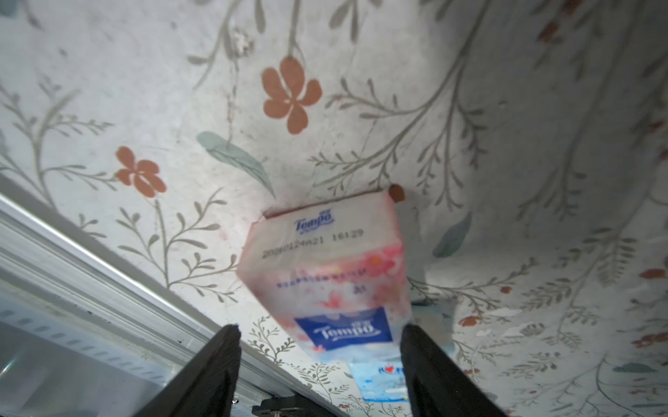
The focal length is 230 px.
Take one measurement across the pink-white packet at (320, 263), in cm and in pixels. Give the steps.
Actual size ≈ 6.7 cm
Edge pixels: (312, 205), (334, 360)
Size in pixels = √((334 − 312)² + (360 − 205)²) = 157 px
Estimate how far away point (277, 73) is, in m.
0.064
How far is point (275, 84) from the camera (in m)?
0.066
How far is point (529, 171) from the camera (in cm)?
7.9
